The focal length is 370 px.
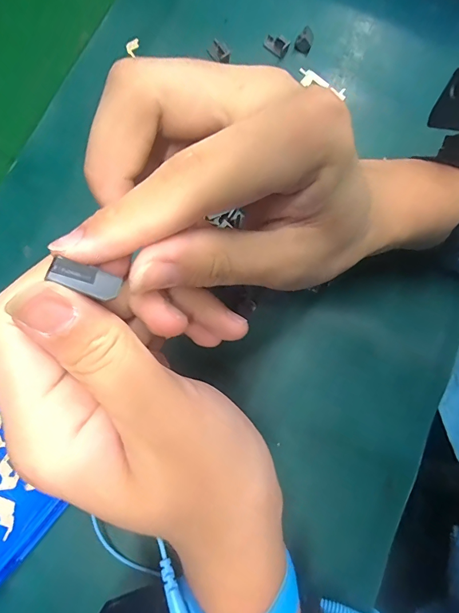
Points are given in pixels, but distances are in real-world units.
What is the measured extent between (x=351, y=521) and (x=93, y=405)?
0.223m

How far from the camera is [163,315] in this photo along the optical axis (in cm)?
14.0

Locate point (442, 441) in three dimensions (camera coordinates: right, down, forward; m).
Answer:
(0.225, 0.142, 0.392)

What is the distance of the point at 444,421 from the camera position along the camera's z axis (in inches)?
15.67

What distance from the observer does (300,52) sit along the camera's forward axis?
309 millimetres

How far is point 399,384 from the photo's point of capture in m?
0.267

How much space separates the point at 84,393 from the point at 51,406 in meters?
0.011

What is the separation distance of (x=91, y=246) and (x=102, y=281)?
0.012 metres

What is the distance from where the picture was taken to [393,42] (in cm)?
32.0

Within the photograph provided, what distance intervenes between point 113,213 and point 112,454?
7.6 cm

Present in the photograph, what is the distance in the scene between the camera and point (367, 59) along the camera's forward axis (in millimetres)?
311

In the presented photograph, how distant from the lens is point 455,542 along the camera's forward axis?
0.302 m

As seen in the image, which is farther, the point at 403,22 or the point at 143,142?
the point at 403,22

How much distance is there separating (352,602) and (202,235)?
0.262 m

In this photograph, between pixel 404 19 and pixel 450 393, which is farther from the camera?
pixel 450 393

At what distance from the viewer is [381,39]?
0.316 meters

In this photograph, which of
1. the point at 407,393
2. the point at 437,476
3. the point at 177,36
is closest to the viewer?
the point at 407,393

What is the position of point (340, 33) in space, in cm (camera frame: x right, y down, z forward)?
(9.4, -23.2, 31.6)

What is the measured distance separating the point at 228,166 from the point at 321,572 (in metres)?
0.265

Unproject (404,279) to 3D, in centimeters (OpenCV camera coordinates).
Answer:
(13.7, -2.1, 29.0)

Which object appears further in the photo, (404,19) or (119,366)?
(404,19)

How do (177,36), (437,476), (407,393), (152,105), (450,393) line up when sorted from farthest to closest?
(450,393)
(437,476)
(177,36)
(407,393)
(152,105)

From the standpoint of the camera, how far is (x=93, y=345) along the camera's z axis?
4.67 inches
